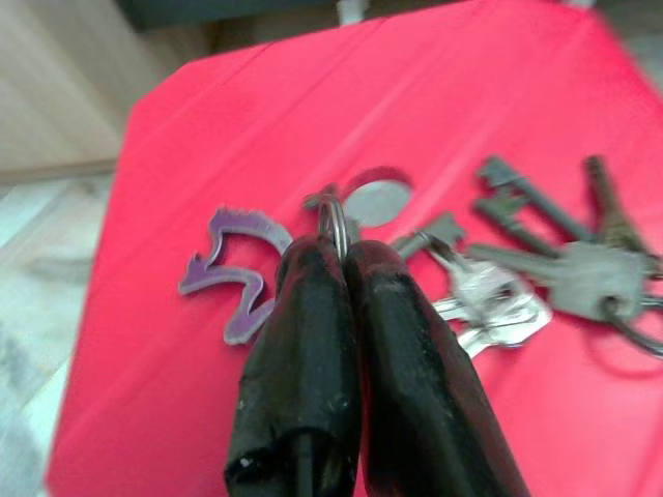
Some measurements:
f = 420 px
Question: Depth of the keys located at <518, 281> from the viewer? A rough figure will do. Say it as you would aloud.
Answer: Five inches.

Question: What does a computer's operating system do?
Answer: It manages the computer's hardware and lets other programs run on it.

Question: What's the distance between pixel <128, 332> and the keys located at <518, 281>? A rough figure will do. Say it as you would aloud.
Answer: Six inches.

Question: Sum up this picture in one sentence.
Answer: A black gripper holds a metal ring over a bright pinkish-red surface with keys and a curvy purple-edged object on it.

Question: How much deeper does pixel <144, 30> sit in the image than pixel <601, 438>? A rough figure will do. Say it as you would aloud.
Answer: Twenty-five inches.

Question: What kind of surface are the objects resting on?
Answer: A smooth, bright pinkish-red surface

Question: Depth reading at pixel <308, 205>? A rough figure will do. Say it as you would aloud.
Answer: Seven inches.

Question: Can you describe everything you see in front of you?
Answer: Two black gripper fingers reach over a bright pinkish-red surface, with a metal ring at their tips. Several metal keys lie to the right, some of them on a ring, and a purple-edged, curvy object lies to the left near a round, flat, silvery disc. Pale flooring and a light wood-like panel are visible in the background.

